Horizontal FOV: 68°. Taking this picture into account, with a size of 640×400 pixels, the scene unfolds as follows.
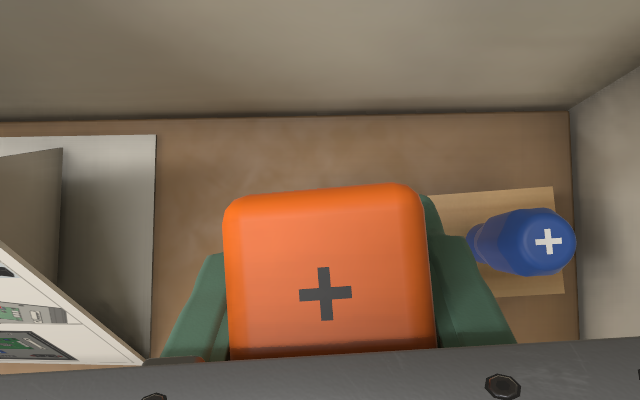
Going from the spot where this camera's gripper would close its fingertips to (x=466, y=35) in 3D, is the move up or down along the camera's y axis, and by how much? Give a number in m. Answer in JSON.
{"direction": "up", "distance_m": 0.096}

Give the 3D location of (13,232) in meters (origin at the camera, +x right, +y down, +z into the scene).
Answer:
(-0.227, 0.024, 0.354)

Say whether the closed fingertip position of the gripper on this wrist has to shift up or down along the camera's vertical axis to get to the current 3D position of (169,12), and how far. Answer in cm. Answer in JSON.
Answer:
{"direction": "up", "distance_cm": 9.8}

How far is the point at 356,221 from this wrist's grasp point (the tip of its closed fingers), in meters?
0.071

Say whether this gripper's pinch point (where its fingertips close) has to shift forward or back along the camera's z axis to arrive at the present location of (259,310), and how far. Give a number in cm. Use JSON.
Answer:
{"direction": "back", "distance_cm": 7.1}

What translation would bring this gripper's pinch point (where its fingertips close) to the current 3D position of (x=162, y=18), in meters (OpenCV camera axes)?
(-0.082, -0.098, 0.070)

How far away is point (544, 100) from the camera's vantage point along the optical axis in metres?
0.371

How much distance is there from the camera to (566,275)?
378mm

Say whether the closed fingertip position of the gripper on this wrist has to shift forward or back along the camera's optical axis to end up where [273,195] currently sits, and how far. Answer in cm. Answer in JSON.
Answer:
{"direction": "back", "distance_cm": 6.7}

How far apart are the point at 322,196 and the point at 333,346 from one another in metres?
0.029

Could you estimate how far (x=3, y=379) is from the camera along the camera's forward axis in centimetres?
7.8

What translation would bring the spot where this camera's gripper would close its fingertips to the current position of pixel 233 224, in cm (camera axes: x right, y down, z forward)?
(-2.3, -0.4, -6.9)

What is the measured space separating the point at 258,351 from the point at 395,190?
41 millimetres

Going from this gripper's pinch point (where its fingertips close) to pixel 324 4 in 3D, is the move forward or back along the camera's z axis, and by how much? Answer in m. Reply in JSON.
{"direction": "forward", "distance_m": 0.056}

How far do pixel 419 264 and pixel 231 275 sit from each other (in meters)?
0.037

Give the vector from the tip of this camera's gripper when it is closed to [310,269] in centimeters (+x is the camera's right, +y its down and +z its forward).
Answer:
(-0.7, 0.4, -7.1)

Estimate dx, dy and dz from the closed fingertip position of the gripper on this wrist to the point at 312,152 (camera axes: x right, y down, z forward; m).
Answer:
(-0.012, -0.049, 0.238)

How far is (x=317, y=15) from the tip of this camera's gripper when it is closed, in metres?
0.119

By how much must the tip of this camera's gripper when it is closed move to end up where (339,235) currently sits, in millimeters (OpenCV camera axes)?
(-2, -2, -71)

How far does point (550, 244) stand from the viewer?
0.192 m
